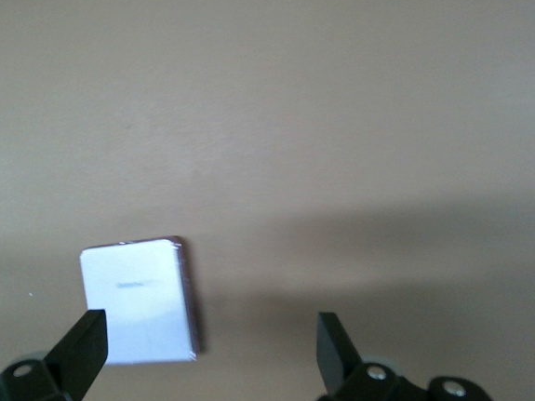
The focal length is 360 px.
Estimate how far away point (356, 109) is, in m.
0.239
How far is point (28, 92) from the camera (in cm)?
27.7
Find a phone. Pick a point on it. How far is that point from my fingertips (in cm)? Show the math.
Where the fingertips would meet: pixel (215, 321), depth ≈ 16.4 cm
Phone: pixel (139, 300), depth ≈ 24.7 cm
Ahead = object depth - fingertip depth = 24.7 - 16.4 = 8.3 cm
Right of the fingertips ≈ -5.8 cm
Down from the fingertips ≈ 1.6 cm
Distance = sqrt(ahead^2 + right^2 + down^2) = sqrt(8.3^2 + (-5.8)^2 + 1.6^2) = 10.3 cm
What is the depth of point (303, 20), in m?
0.243
